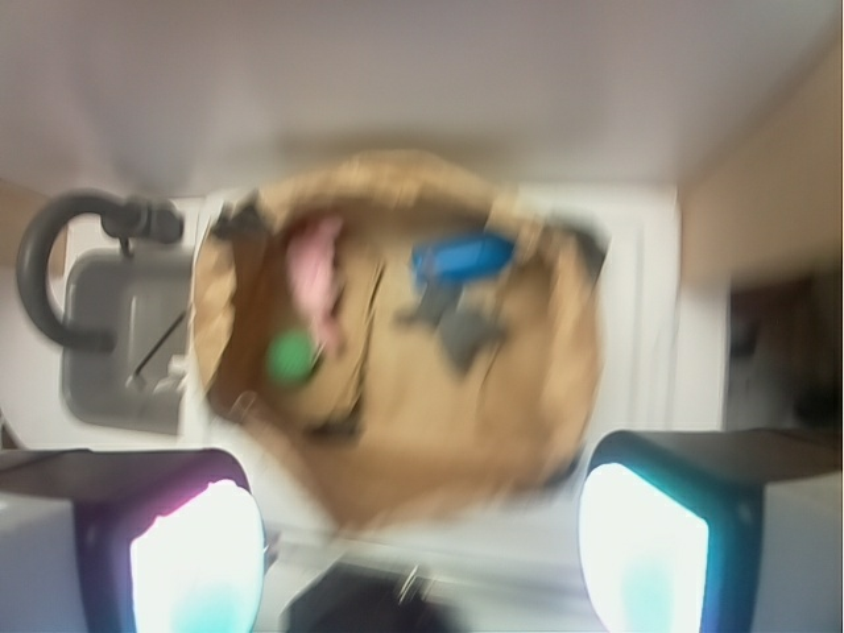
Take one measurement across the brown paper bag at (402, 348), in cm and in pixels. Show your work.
Real size ≈ 21.1 cm
Edge pixels: (345, 162), (452, 511)
Size in the image = √((452 - 345)² + (511 - 162)²) = 365 px
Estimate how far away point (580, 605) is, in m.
0.307
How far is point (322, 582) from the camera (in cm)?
33.6
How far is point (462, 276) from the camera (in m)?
0.339
